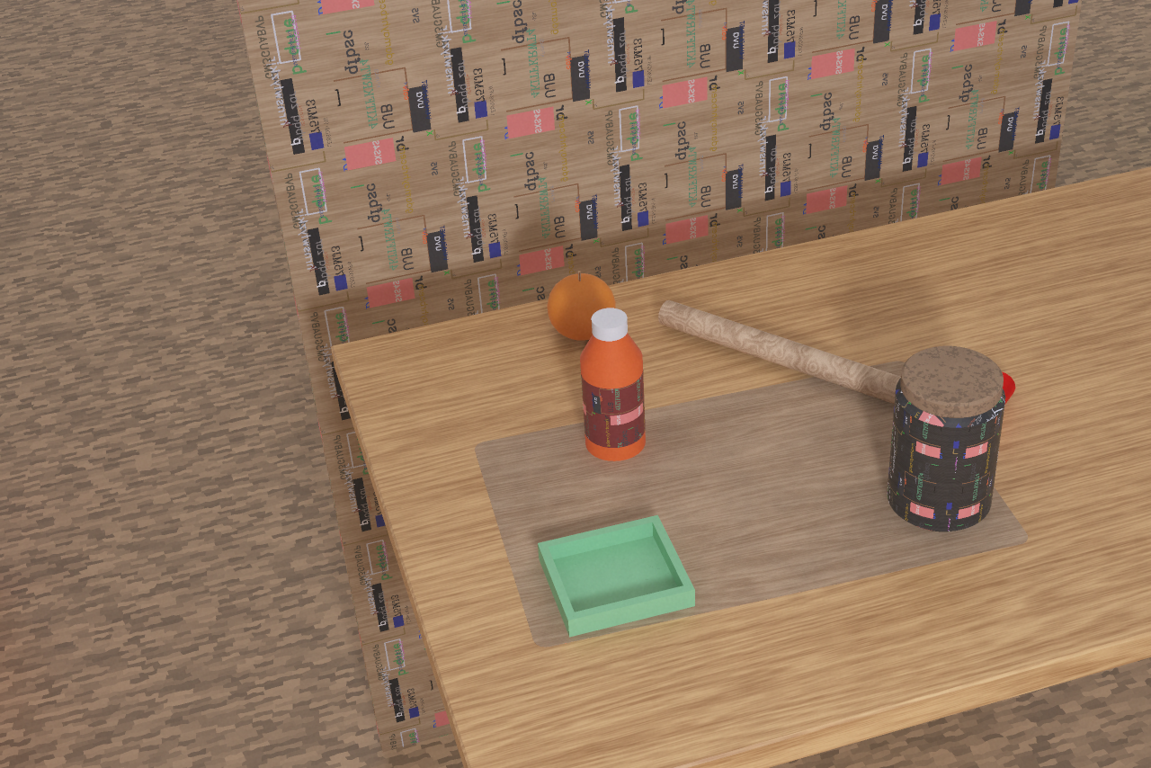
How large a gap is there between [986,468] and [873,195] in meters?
0.77

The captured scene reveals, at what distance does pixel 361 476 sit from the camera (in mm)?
2001

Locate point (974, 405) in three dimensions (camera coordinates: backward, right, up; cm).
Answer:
(-123.5, 30.5, -1.6)

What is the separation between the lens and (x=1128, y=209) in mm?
1690

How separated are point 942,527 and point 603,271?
725 mm

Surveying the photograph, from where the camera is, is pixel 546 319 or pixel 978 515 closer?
pixel 978 515

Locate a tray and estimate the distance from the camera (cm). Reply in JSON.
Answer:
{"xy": [615, 576], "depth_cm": 129.2}

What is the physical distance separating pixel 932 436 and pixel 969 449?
0.03 metres

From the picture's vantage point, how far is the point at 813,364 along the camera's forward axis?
4.834 feet

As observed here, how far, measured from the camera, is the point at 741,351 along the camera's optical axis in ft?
4.98

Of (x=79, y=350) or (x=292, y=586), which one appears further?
(x=79, y=350)

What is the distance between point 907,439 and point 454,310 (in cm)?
75.7

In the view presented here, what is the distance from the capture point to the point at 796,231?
6.513ft

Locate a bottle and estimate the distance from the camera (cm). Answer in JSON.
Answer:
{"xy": [612, 388], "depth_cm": 136.2}

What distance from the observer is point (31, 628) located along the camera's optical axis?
8.321 ft

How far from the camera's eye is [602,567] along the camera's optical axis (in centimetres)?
130.0

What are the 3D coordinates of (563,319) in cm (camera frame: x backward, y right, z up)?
(-152.4, -1.1, 6.1)

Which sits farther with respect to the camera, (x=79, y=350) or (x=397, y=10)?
(x=79, y=350)

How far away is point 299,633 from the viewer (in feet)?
8.19
